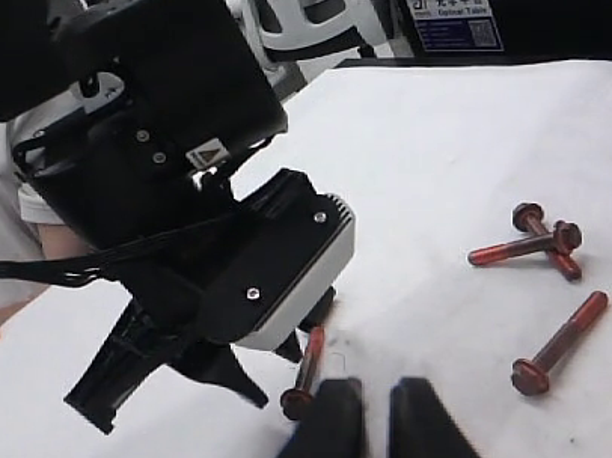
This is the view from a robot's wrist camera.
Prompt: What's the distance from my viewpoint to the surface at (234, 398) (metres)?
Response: 0.467 m.

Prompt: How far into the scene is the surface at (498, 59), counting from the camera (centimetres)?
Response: It's roughly 74.5 cm from the lens.

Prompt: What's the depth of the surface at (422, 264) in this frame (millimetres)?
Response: The depth is 481 mm.

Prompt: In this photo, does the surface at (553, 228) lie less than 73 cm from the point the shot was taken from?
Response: Yes.

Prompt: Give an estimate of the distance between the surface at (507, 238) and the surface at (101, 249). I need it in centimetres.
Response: I'd say 27.0 cm.

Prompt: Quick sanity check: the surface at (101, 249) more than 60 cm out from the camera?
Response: No.

